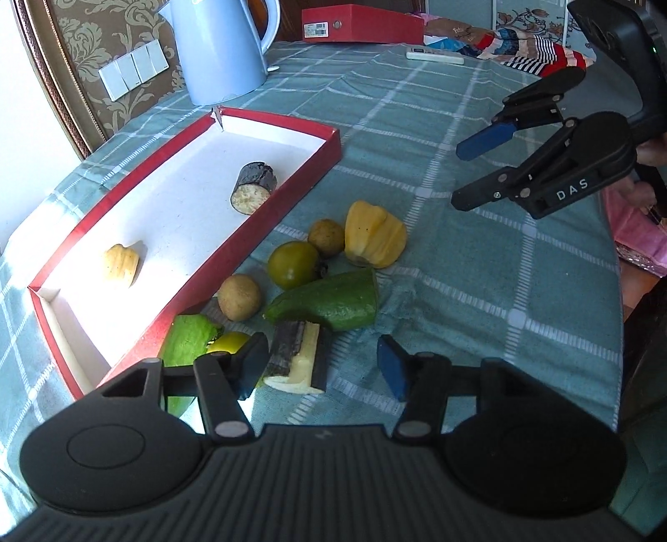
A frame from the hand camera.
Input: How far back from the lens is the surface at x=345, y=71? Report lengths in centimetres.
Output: Roughly 48.8 centimetres.
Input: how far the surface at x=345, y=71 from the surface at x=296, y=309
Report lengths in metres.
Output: I'd say 0.492 metres.
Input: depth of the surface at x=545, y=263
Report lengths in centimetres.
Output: Approximately 20.1 centimetres.
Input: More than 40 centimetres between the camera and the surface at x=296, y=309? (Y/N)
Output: N
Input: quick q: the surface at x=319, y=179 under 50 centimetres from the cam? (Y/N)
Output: Y
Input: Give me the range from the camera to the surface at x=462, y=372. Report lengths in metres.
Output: It's roughly 0.086 metres from the lens.
